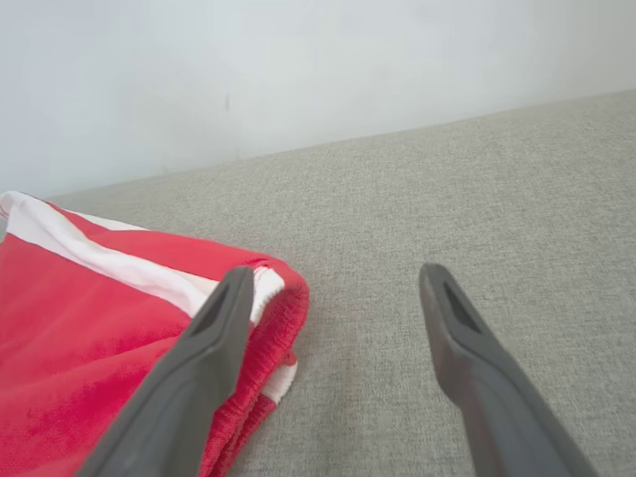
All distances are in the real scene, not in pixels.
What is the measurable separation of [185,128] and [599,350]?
0.495 m

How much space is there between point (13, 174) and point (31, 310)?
457 mm

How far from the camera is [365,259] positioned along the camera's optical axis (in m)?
0.226

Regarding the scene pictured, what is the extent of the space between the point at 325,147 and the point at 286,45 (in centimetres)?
15.4

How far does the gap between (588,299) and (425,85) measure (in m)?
0.339

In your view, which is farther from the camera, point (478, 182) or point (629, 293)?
point (478, 182)

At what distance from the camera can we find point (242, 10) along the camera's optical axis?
439 mm

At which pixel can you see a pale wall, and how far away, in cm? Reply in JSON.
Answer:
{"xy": [318, 31], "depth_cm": 43.8}

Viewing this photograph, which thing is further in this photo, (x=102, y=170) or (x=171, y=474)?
(x=102, y=170)

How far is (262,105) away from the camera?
0.497 m

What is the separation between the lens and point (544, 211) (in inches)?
8.63

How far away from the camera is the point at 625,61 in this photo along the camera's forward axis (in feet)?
1.323

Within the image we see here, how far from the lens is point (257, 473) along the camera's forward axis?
0.157 meters

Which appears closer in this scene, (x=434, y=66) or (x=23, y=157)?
(x=434, y=66)

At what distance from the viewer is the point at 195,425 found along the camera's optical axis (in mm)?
76

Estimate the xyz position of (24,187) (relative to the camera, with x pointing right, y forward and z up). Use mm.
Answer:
(-407, 620, 71)

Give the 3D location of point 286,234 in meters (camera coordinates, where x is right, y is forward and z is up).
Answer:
(-0.018, 0.261, 0.002)

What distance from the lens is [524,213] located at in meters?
0.222
